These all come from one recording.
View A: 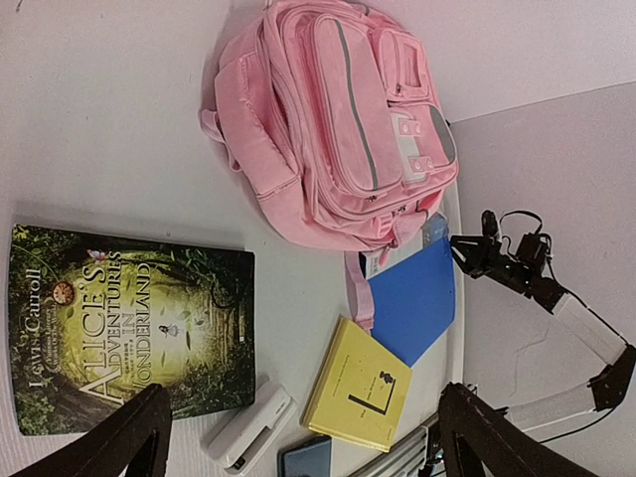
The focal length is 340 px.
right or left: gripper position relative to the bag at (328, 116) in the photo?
Left
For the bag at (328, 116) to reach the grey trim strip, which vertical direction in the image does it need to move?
Up
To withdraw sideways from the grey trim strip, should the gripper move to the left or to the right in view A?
Left
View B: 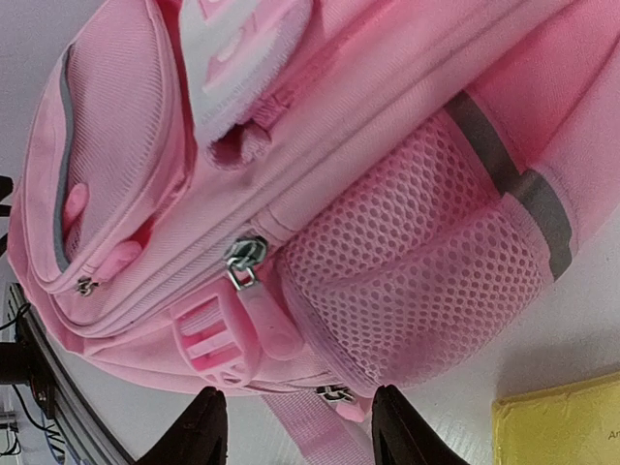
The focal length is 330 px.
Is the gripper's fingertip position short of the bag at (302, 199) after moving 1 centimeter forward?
Yes
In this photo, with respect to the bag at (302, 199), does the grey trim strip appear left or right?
Right
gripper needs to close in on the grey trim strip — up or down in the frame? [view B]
Up
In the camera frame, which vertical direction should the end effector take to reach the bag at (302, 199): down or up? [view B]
Up
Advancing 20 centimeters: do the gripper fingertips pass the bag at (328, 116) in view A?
No
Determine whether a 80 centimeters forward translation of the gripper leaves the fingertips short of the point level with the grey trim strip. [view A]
No
